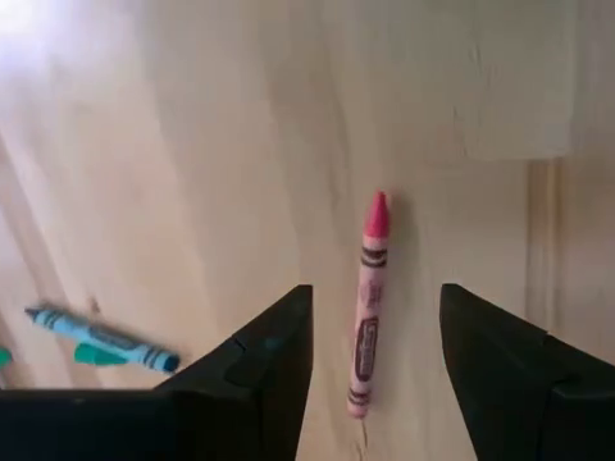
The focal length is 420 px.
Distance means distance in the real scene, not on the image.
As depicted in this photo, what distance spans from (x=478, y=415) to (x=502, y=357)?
0.018m

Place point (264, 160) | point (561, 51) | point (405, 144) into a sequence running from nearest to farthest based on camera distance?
point (561, 51) → point (405, 144) → point (264, 160)

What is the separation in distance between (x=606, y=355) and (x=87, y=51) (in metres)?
0.209

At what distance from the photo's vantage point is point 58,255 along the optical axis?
20.8 cm

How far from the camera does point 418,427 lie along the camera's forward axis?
0.538 feet

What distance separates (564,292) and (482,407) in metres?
0.066

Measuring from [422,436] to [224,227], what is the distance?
11.6 cm

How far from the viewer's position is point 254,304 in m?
0.173

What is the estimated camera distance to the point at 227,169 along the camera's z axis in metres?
0.154

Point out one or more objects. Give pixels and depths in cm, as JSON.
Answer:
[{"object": "pink crayon", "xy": [367, 307], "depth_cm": 14.4}]

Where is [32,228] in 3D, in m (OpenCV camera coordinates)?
(-0.130, -0.001, 0.208)

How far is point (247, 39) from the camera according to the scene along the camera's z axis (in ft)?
0.438

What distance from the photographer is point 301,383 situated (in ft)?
0.275

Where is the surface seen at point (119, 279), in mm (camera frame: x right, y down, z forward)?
(-86, 23, 198)

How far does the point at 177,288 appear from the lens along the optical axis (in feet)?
0.609

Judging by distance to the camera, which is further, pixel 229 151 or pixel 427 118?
pixel 229 151

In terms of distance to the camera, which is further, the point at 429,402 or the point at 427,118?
the point at 429,402

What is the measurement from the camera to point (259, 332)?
0.250ft
